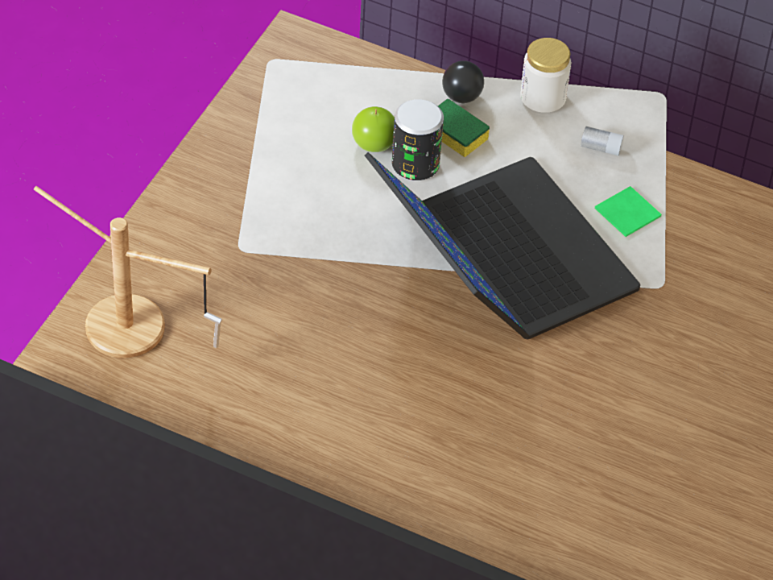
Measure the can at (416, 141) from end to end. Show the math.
True span ≈ 12.5 cm
Edges: (414, 180), (420, 100)
Span in the image = √((420 − 414)² + (180 − 100)²) = 80 px
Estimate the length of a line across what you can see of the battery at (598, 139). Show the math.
True span ≈ 6.3 cm
Edges: (582, 135), (622, 145)
Span in the image = √((622 − 582)² + (145 − 135)²) = 41 px
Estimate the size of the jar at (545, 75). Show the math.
True span ≈ 11.7 cm
Edges: (541, 111), (550, 37)
Span in the image = √((550 − 541)² + (111 − 37)²) = 75 px
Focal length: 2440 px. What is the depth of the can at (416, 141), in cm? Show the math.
Distance = focal length × true span / span in the image = 2440 × 12.5 / 80 = 381.2 cm
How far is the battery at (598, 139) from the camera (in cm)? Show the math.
Distance = focal length × true span / span in the image = 2440 × 6.3 / 41 = 374.9 cm
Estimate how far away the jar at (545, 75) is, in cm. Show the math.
Distance = focal length × true span / span in the image = 2440 × 11.7 / 75 = 380.6 cm
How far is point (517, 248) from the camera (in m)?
3.65
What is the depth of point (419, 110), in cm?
368.9
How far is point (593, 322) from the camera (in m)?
3.58
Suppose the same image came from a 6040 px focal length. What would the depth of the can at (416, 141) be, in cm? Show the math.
Distance = focal length × true span / span in the image = 6040 × 12.5 / 80 = 943.8 cm
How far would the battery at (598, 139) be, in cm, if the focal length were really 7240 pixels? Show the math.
Distance = focal length × true span / span in the image = 7240 × 6.3 / 41 = 1112.5 cm
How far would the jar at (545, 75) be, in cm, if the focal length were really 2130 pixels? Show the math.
Distance = focal length × true span / span in the image = 2130 × 11.7 / 75 = 332.3 cm
